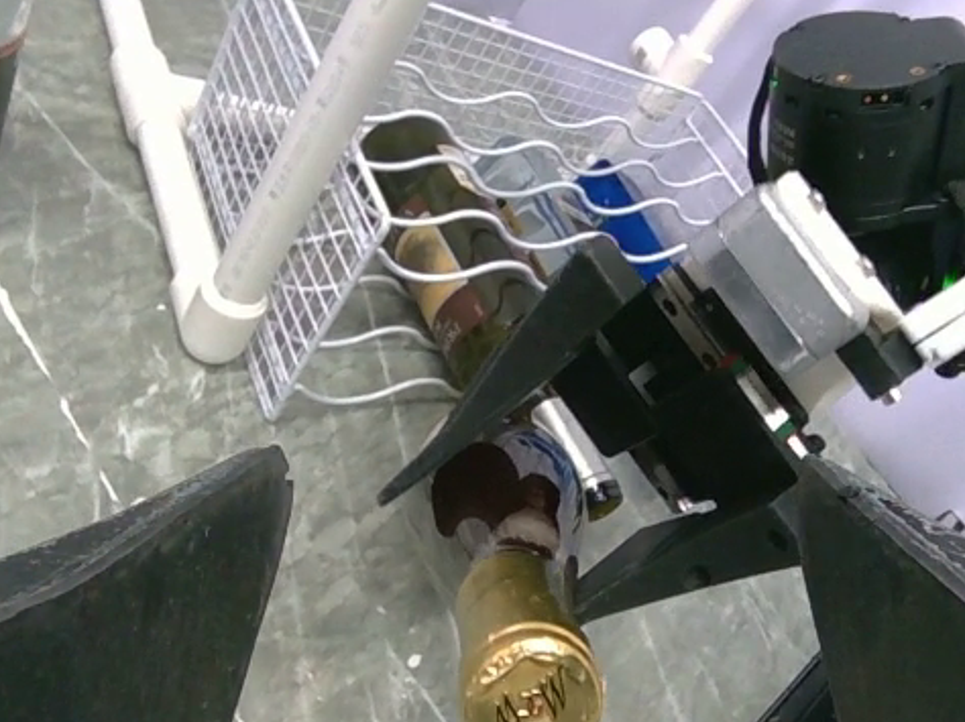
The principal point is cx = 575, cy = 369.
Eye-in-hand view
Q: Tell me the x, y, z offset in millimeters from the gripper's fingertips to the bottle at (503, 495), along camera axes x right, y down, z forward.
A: (-17, 22, 130)
